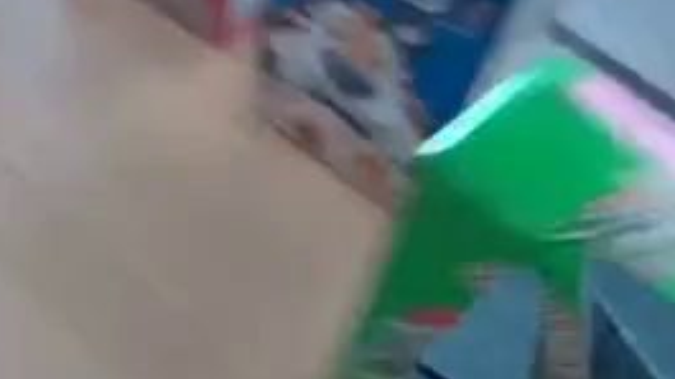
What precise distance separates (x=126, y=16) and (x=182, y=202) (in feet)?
0.261

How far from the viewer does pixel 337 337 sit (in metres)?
0.241

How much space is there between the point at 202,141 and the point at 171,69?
32 millimetres

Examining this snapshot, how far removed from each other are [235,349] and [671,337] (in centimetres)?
17.2

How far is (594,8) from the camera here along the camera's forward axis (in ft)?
6.307

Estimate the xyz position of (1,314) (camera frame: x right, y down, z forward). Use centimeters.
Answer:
(-8.4, 3.2, 23.2)

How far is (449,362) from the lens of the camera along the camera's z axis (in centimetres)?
7.3

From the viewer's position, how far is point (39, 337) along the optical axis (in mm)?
229

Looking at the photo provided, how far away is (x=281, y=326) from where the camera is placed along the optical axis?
0.788 feet

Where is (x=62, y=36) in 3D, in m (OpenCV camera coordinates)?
(-0.089, -0.051, 0.290)

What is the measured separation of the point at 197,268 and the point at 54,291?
0.037 metres

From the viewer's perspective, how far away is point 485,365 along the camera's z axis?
72mm

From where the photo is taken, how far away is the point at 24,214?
0.250 m

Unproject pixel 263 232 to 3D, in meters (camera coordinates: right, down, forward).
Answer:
(-0.021, 0.013, 0.258)

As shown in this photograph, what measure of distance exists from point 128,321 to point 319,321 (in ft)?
0.167

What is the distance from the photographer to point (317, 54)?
242 millimetres

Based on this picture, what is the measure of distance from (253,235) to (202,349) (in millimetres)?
39

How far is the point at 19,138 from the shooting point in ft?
0.867
